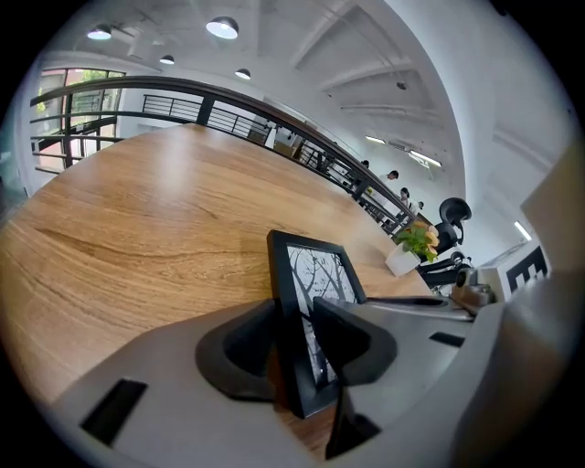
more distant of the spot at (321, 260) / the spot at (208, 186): the spot at (208, 186)
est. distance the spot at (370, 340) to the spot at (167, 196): 22.3 centimeters
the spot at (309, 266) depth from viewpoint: 12.8 centimeters
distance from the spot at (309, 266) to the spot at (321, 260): 2.4 centimeters
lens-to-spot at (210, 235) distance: 12.9 centimeters
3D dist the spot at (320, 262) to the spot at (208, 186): 19.4 centimeters
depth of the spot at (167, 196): 13.0 centimeters
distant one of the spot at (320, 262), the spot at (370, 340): the spot at (320, 262)
